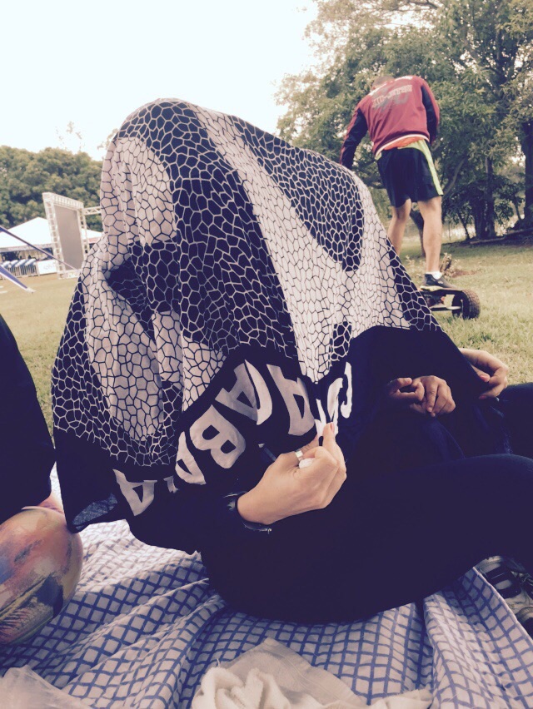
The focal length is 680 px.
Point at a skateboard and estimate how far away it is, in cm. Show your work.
Position in the image: (452, 301)
Edges: (420, 290), (480, 309)
Apparent span = sqrt((480 - 420)^2 + (309 - 290)^2) = 63 px
Actual span: about 42.6 cm
Distance from the camera = focal length * actual span / apparent span = 680 * 42.6 / 63 = 459.8 cm
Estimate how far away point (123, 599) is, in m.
2.598
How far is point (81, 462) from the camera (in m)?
2.248
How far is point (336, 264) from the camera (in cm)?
223.2
